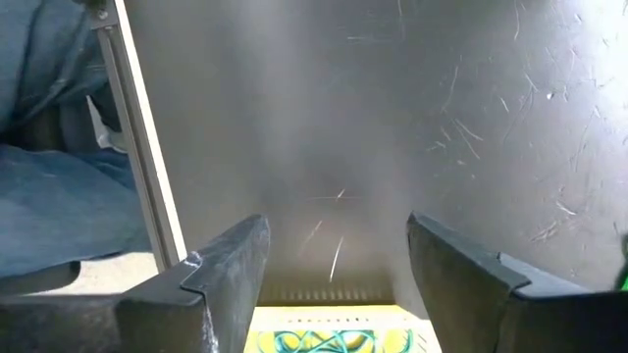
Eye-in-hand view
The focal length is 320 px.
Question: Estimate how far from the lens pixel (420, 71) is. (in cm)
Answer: 27.1 cm.

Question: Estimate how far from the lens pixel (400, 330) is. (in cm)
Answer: 26.5 cm.

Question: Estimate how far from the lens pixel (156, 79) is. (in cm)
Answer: 27.0 cm.

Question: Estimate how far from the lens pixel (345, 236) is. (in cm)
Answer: 28.4 cm.

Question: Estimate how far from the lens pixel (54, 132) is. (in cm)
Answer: 54.7 cm.

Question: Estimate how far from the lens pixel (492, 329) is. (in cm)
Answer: 6.4 cm.

